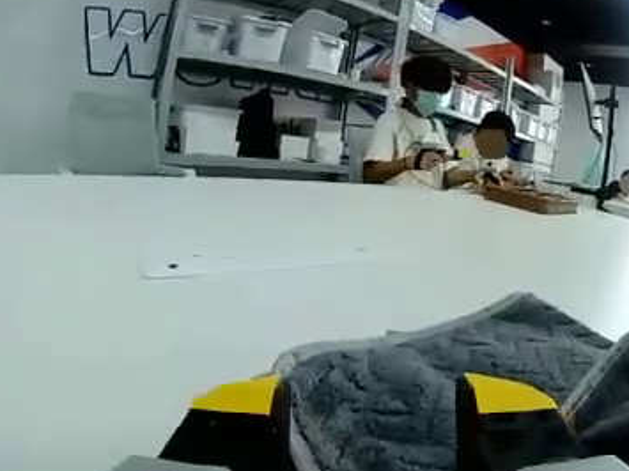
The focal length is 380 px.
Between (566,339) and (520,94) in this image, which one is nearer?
(566,339)

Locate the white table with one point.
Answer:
(27, 305)

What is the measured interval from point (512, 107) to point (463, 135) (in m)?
0.723

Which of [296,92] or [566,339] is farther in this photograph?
[296,92]

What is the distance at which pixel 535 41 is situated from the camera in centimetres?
385.0

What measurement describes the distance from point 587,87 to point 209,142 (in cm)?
214.2

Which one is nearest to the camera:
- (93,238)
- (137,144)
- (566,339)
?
(566,339)

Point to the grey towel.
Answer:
[576,383]

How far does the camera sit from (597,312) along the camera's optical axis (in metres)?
0.308

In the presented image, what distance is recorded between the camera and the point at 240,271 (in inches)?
13.79

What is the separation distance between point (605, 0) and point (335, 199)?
3873 mm

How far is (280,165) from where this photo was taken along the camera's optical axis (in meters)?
2.178

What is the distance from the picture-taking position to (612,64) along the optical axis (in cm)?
370.6

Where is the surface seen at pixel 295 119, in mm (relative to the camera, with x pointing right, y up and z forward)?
(-166, 893, 2812)

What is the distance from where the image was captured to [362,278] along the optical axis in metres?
0.369

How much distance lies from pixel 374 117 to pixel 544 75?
9.325 ft

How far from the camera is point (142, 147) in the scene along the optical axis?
64.52 inches

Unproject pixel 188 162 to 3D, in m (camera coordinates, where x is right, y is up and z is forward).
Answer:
(-0.689, 0.384, 1.924)

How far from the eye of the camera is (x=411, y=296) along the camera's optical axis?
1.097ft
